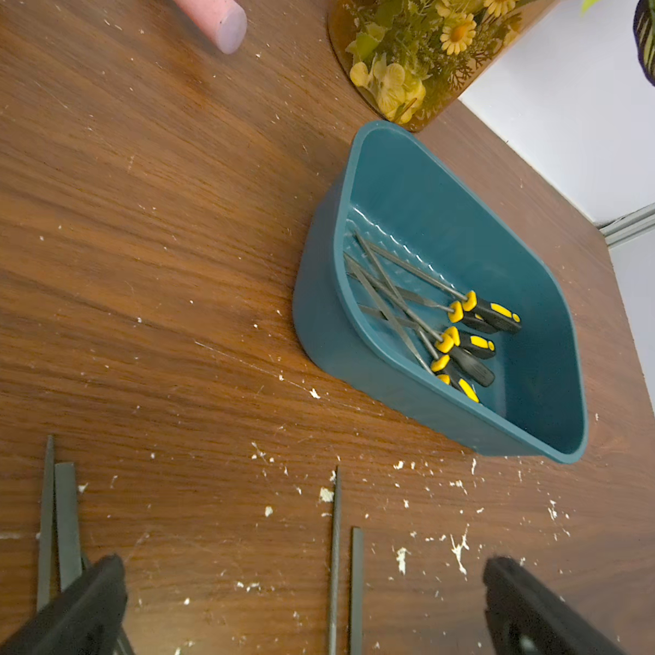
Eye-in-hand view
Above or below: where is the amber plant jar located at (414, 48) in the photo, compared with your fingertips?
Above

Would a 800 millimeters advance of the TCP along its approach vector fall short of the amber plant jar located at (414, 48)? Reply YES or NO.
NO

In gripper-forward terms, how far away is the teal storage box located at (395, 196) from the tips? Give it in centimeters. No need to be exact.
24 centimeters

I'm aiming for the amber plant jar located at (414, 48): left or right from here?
Right

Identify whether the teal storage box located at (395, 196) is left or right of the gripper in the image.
Right

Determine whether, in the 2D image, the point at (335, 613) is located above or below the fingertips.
Below

